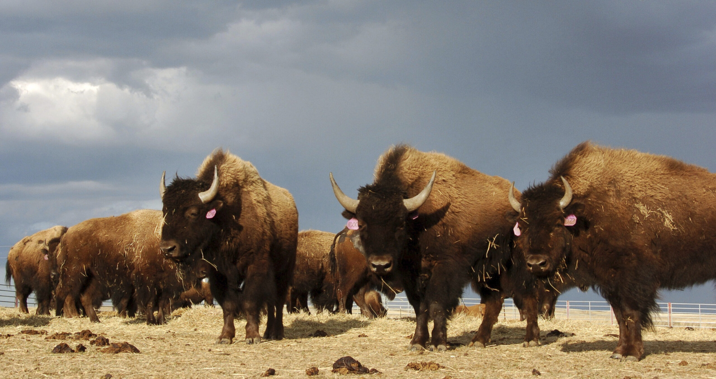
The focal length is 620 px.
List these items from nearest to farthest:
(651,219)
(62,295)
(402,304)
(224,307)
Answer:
1. (651,219)
2. (224,307)
3. (62,295)
4. (402,304)

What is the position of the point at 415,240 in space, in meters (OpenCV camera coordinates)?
(0.79, 0.70, 8.55)

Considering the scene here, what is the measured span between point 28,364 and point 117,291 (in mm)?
9123

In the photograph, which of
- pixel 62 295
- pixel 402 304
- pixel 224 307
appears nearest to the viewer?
pixel 224 307

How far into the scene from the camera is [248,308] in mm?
9375

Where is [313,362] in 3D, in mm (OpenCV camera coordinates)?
(-512, 1976, 7090)

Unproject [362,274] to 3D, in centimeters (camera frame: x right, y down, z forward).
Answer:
(13, 218, 1594)

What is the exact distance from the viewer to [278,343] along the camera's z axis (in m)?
9.25

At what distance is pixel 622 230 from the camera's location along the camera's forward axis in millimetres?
7605

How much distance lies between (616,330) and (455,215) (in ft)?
18.1

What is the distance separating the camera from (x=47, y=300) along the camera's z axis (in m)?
19.8

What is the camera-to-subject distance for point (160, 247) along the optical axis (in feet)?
30.5

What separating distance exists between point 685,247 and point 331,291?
525 inches

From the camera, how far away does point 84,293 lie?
15750mm

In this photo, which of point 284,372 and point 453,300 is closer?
point 284,372

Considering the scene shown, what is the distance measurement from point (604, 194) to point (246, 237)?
17.1ft

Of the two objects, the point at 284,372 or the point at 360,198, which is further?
the point at 360,198

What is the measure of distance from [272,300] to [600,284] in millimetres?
4826

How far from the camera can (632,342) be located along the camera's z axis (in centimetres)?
734

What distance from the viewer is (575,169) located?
8.23 m

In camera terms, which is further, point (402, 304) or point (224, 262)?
point (402, 304)

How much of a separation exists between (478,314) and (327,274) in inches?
206

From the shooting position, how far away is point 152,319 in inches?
536
